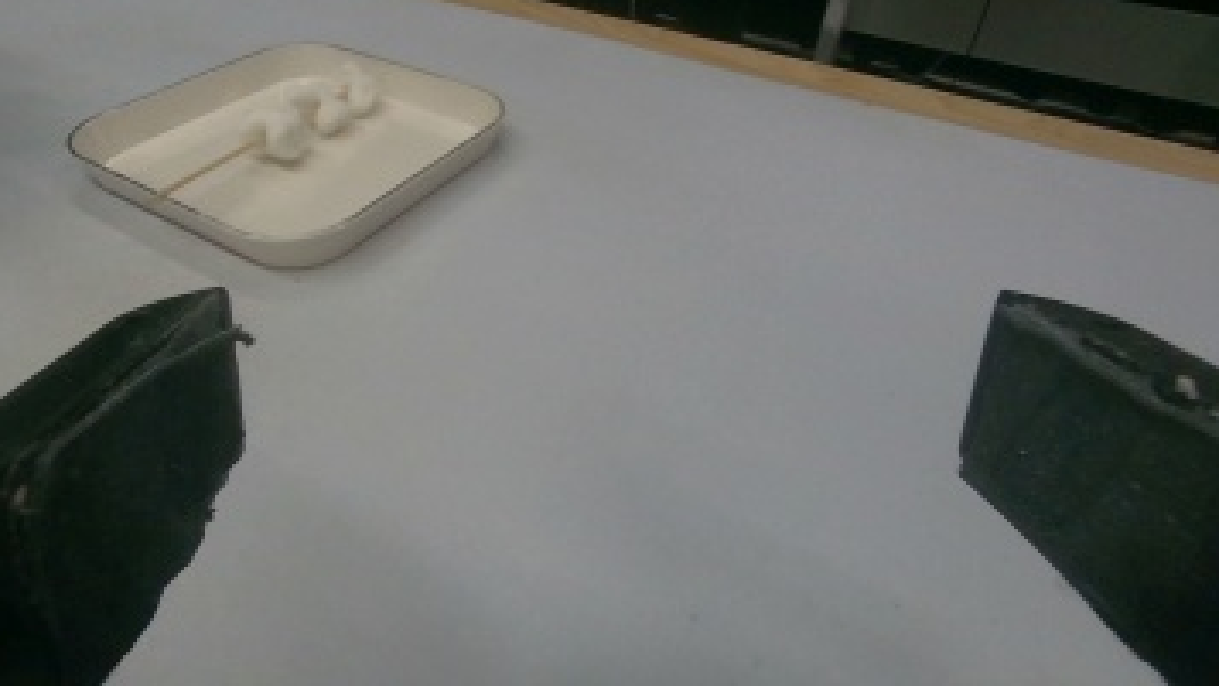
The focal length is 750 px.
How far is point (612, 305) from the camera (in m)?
0.263
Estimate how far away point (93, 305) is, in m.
0.256
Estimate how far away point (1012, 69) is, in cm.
152.8
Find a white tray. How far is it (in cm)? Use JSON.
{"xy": [291, 213], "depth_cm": 30.2}
